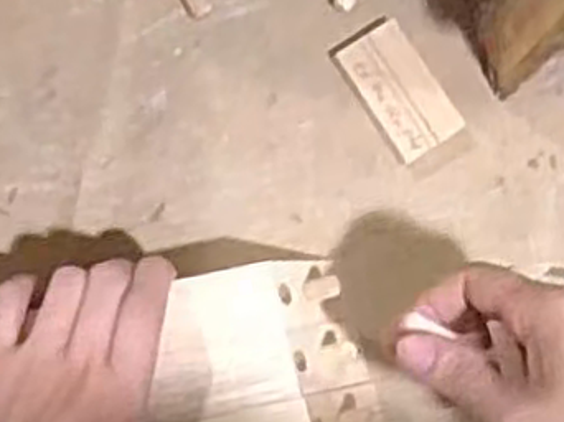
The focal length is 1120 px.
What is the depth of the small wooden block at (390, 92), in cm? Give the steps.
Opposite edges: (357, 32), (437, 152)
True span ≈ 7.0 cm
Span in pixels = sqrt((437 - 357)^2 + (152 - 32)^2) = 144 px
Distance from the camera = focal length * true span / span in pixels = 1120 * 7.0 / 144 = 54.4 cm
